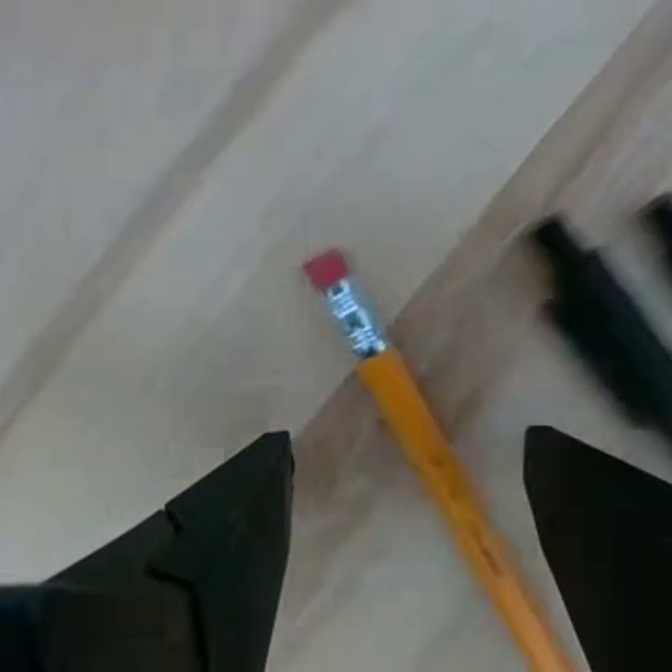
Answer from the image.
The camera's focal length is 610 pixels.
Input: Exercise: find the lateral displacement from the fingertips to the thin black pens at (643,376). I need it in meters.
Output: 0.042 m right
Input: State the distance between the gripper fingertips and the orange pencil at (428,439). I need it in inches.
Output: 0.2 in
